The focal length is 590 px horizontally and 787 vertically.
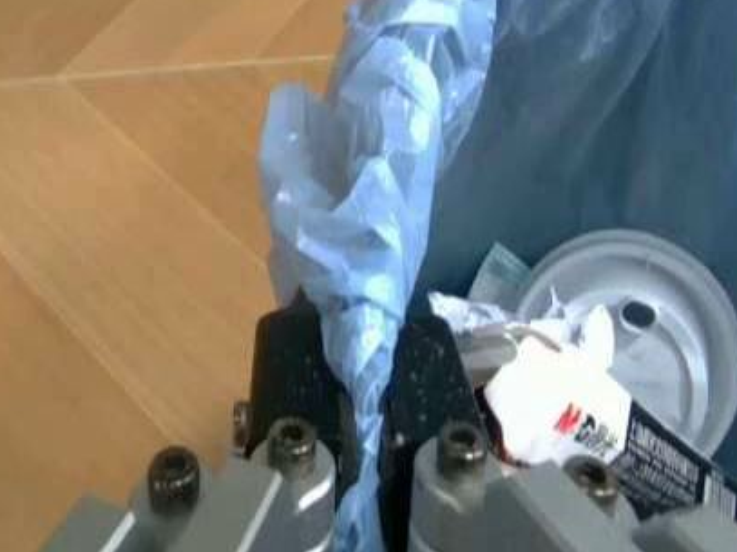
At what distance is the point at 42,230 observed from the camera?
1.672ft

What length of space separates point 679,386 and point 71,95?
0.568m

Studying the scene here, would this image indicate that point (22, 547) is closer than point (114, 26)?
Yes

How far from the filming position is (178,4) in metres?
0.642

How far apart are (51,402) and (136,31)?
32.4cm

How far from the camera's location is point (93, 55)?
596 millimetres

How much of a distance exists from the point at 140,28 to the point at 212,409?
345mm

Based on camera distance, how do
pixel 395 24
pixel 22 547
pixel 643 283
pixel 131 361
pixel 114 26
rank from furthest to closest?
pixel 114 26 → pixel 131 361 → pixel 22 547 → pixel 643 283 → pixel 395 24

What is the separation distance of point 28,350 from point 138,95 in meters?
0.229

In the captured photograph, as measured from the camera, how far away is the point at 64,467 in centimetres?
43.6

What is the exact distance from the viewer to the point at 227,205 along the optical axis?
550 millimetres

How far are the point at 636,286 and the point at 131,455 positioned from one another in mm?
374

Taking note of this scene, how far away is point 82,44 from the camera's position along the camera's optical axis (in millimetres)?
600

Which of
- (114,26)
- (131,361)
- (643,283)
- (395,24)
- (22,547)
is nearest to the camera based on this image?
(395,24)

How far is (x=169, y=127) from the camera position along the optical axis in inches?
22.65

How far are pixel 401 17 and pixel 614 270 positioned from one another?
0.141m

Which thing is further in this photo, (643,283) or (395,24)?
(643,283)

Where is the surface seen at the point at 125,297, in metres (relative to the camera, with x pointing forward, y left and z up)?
(0.497, 0.215, -0.014)

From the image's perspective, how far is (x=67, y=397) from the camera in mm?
456

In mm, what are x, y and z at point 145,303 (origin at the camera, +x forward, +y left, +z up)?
(498, 197, -18)

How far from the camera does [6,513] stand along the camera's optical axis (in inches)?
16.35

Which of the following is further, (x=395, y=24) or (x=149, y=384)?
(x=149, y=384)

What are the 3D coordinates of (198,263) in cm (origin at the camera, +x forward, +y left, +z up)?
(52.1, 15.6, 0.9)
